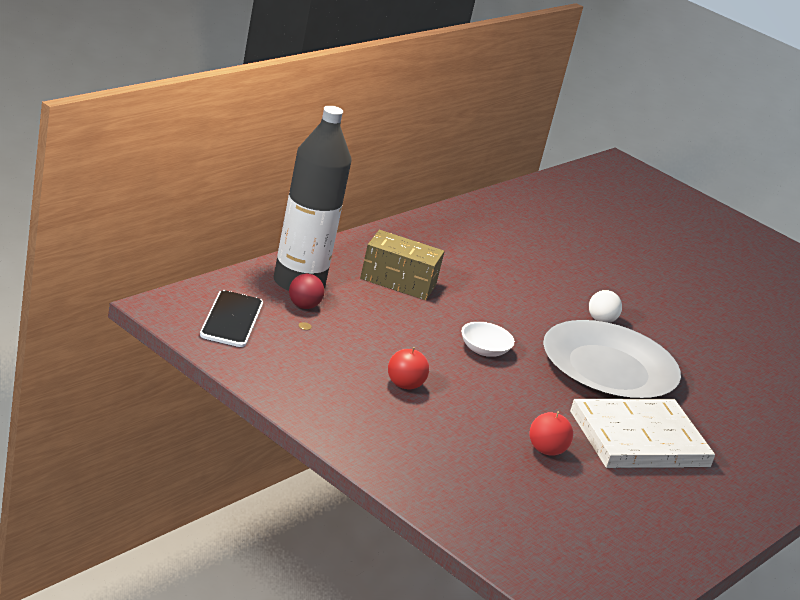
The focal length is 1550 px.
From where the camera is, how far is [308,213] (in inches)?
97.19

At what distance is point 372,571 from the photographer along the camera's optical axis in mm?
3160

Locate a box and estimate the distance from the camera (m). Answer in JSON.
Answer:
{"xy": [641, 433], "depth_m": 2.335}

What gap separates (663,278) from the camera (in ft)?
9.401

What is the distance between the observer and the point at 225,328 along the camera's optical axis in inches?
93.82

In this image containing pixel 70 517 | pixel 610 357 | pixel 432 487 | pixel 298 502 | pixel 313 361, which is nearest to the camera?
pixel 432 487

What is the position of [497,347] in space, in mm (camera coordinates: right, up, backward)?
(158, -77, -2512)

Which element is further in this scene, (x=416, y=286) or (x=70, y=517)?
(x=70, y=517)

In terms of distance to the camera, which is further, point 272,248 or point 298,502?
point 298,502

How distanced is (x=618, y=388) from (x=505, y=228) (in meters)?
0.536

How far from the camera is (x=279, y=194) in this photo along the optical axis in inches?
113.40

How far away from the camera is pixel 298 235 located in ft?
8.173

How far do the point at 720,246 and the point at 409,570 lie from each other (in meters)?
0.911

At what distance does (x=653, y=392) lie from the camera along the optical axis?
8.086 feet

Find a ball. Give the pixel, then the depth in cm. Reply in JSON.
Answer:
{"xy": [306, 291], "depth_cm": 246.5}

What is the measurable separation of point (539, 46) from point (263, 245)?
2.636ft

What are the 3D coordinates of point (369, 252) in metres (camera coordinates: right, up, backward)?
(-0.051, 0.080, -2.598)

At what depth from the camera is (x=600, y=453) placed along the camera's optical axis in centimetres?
229.6

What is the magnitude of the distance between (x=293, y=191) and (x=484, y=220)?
0.558 m
